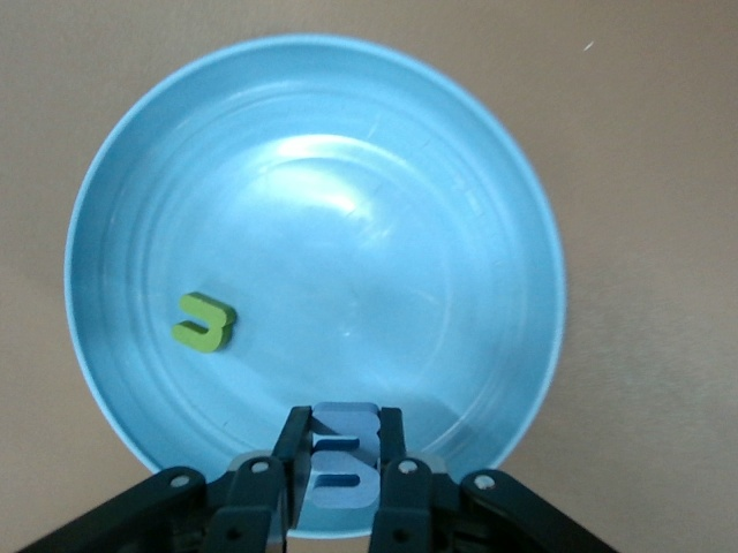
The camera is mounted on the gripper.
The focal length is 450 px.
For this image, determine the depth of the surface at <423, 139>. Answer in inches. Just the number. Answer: 6.8
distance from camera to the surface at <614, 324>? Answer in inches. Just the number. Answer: 7.4
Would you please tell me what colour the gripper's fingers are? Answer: The gripper's fingers are black.
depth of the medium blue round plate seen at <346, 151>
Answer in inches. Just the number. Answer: 7.2
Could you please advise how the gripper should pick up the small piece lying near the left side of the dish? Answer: Pinch it gently by its sides.
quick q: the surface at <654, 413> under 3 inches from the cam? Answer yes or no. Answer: No
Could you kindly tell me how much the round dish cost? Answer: I can't tell from the photo.
